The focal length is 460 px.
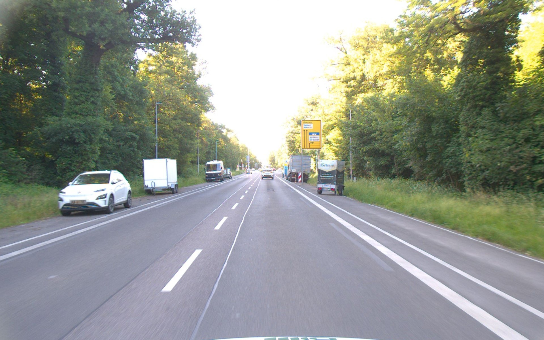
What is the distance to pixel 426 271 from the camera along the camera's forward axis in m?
7.14

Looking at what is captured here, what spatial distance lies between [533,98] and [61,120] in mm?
28158

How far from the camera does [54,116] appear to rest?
32603 mm

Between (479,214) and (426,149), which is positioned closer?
(479,214)

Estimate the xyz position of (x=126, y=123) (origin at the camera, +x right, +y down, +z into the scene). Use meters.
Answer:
(-15.24, -4.23, 46.51)

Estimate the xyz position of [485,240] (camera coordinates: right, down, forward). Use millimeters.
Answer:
(4913, 1641, 10753)

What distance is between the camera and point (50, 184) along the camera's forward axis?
32013mm

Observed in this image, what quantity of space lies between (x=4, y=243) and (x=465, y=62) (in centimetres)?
2084

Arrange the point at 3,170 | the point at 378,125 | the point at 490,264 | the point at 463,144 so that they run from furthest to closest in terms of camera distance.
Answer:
1. the point at 378,125
2. the point at 3,170
3. the point at 463,144
4. the point at 490,264

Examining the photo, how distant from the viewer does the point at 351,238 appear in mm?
10479

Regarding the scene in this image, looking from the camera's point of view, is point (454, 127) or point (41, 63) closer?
point (454, 127)

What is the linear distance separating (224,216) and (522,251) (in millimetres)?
8863

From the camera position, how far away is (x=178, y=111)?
63458mm

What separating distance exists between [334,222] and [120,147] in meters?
33.1

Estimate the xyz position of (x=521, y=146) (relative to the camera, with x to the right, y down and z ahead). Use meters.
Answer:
(10.63, -0.86, 19.85)

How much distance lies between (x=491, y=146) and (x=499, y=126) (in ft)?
3.02

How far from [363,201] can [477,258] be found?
15816mm

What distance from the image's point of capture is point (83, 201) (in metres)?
16.2

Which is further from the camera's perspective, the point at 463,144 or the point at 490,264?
the point at 463,144

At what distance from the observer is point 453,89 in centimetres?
2631

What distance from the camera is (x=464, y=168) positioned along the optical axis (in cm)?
2291

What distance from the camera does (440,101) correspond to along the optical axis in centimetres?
2670

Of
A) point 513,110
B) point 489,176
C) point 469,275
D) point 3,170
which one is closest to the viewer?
point 469,275
